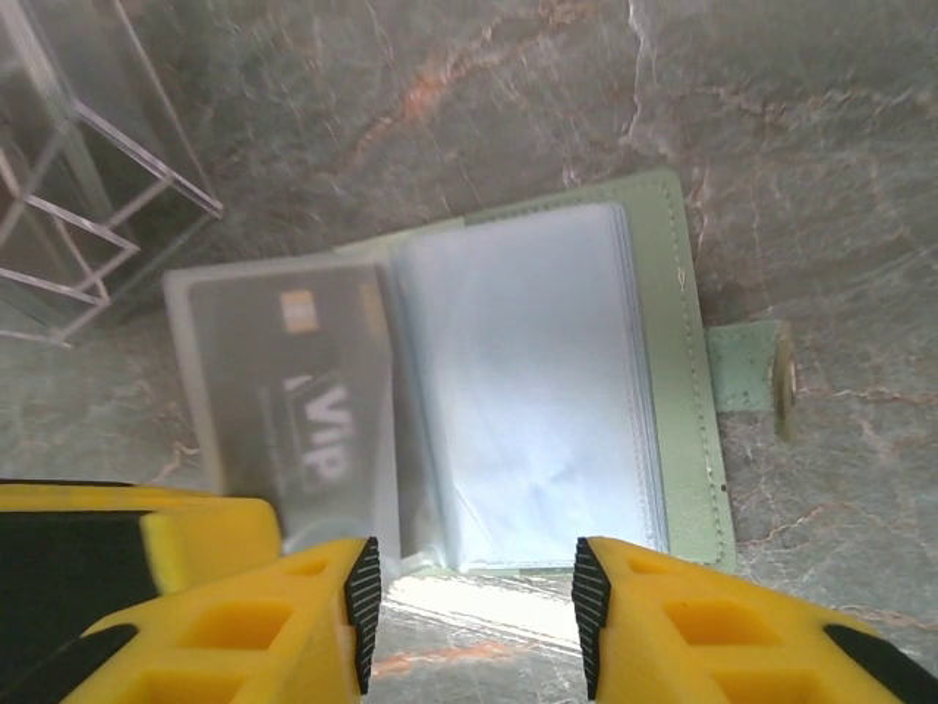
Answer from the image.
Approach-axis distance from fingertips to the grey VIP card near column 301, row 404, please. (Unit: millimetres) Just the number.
60

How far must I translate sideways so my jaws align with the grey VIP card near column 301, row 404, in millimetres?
left 46

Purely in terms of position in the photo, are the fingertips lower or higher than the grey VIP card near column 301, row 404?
lower

